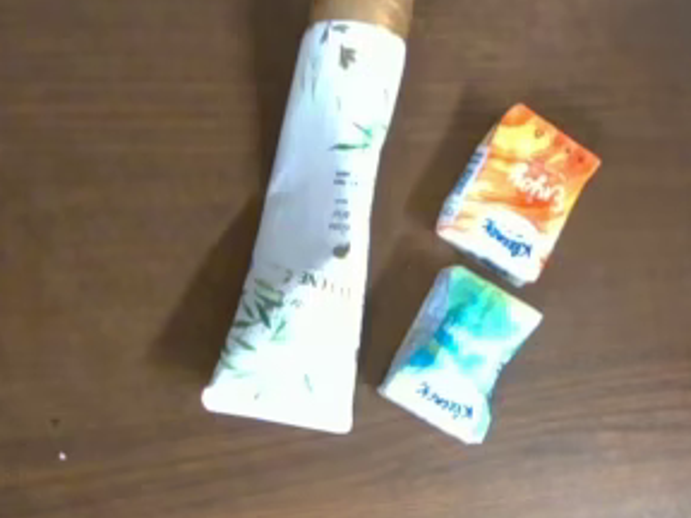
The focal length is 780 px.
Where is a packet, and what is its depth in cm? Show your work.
Location: (476, 324)
Edge pixels: (427, 421), (495, 286)
Size in pixels = √((495 - 427)² + (421 - 286)²) = 151 px
Real size ≈ 7.2 cm
Depth = focal length × real size / size in pixels = 780 × 7.2 / 151 = 37.2 cm
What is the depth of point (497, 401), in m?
0.40
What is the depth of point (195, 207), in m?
0.38
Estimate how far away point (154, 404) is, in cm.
36.8
